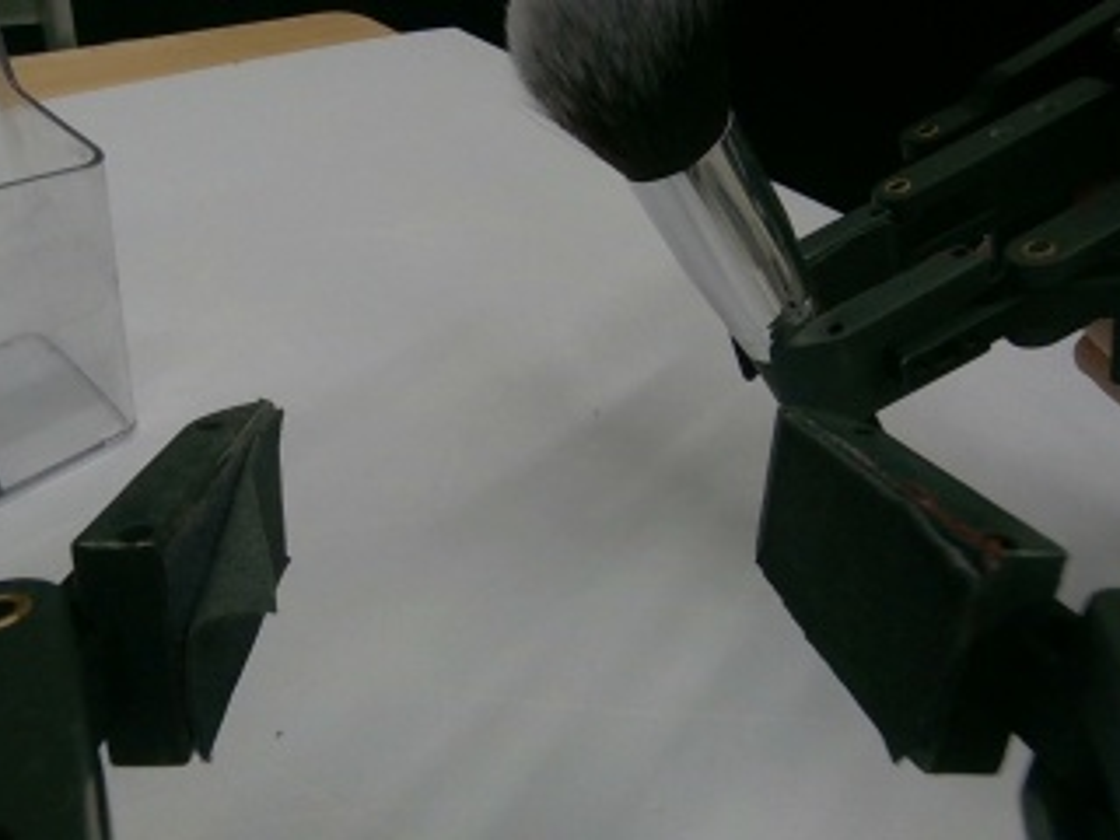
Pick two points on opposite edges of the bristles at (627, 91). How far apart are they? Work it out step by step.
True size: about 3.0 cm
Endpoints: (530, 91), (726, 91)
Size in the image = 726 - 530 = 196 px
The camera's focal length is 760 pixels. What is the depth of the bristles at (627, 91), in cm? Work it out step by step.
Depth = focal length * true size / size in the image = 760 * 3.0 / 196 = 11.6 cm
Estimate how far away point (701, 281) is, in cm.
14.1
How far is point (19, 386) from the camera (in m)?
0.183
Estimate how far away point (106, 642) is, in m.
0.068
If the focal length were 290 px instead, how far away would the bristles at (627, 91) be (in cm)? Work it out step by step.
Depth = focal length * true size / size in the image = 290 * 3.0 / 196 = 4.4 cm
